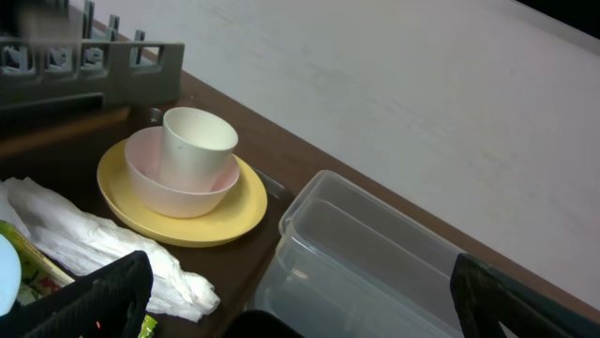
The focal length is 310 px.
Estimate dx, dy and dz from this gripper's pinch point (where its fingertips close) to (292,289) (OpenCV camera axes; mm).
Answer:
(-3, 59, 139)

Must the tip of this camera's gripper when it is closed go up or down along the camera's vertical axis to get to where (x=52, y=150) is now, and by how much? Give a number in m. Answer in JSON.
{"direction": "up", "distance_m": 0.053}

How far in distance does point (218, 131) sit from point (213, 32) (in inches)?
15.14

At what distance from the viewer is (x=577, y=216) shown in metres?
0.53

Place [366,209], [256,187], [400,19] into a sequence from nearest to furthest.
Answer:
1. [366,209]
2. [256,187]
3. [400,19]

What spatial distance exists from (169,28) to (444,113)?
0.58m

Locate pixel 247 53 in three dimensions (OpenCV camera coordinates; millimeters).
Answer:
(-100, -230, 614)

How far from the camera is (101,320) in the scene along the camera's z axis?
7.8cm

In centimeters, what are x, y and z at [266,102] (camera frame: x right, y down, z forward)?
(-6.4, -13.6, 64.0)

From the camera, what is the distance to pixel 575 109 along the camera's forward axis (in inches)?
18.82

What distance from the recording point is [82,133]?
0.35 metres

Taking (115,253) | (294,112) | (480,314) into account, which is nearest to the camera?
(480,314)

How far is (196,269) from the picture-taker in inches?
10.81

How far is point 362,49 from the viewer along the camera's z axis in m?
0.55

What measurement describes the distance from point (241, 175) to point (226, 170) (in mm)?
79

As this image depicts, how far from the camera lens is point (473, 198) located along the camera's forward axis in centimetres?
57.7

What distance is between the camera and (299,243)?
21.4 cm

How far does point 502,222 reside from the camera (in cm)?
57.6

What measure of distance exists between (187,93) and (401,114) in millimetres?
408

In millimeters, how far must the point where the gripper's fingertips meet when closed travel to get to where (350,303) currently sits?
147

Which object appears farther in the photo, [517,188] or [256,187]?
[517,188]

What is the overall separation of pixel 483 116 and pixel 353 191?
35.9cm

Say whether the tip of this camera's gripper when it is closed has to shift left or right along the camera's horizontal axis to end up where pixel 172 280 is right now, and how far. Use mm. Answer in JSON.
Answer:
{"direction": "left", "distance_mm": 100}

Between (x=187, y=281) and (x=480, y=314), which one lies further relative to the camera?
(x=187, y=281)

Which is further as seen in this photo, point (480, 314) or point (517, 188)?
point (517, 188)

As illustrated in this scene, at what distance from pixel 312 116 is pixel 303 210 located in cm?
39.4

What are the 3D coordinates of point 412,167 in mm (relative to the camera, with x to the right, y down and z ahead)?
(225, 0, 592)
